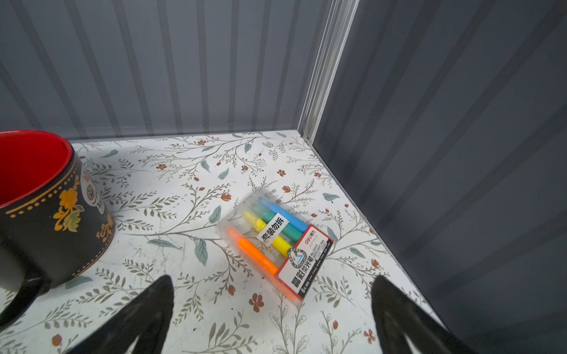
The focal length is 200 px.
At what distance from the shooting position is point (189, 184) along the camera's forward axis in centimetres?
32.7

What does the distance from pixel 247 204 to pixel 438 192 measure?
26.5cm

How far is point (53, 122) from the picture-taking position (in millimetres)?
352

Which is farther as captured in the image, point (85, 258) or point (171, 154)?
point (171, 154)

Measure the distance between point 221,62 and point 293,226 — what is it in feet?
1.030

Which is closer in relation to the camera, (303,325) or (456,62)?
(303,325)

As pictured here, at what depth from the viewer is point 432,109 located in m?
0.268

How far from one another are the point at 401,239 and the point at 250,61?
410 mm

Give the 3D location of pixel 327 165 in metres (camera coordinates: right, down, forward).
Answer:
(0.136, -0.015, 0.496)

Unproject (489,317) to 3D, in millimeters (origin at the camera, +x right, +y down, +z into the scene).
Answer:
(256, 160, 235)

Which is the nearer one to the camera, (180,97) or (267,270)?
(267,270)

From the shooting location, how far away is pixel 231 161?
38.2 cm

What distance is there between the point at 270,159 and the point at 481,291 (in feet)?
1.137

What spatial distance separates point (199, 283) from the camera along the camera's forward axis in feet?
0.748

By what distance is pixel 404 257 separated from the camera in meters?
0.328

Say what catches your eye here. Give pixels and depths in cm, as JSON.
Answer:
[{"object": "black mug", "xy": [46, 214], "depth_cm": 16.5}, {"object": "highlighter pack", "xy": [276, 242], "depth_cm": 26.1}]

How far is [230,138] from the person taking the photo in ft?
1.429

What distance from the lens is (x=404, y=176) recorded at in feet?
1.027
